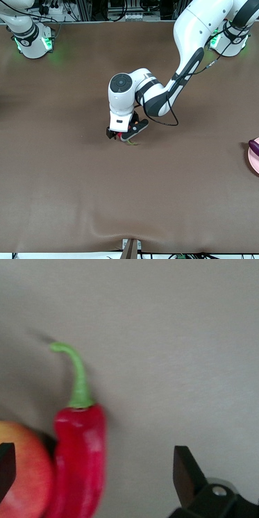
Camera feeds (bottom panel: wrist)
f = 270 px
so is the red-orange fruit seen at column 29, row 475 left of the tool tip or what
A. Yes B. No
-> A.
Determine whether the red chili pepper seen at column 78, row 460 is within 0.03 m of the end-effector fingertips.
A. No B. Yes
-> B.
